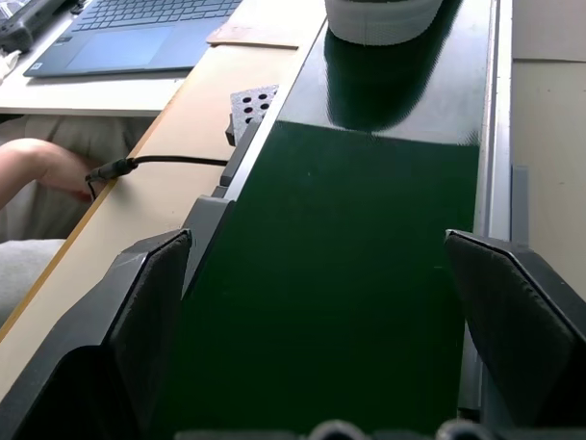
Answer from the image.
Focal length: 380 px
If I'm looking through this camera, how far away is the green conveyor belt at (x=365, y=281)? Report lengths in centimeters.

12 cm

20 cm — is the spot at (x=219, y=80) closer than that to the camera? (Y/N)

N

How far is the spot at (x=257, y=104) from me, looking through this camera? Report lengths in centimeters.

22 cm

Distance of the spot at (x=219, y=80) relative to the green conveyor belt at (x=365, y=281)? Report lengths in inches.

9 in

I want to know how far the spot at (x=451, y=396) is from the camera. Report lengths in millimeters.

93 mm

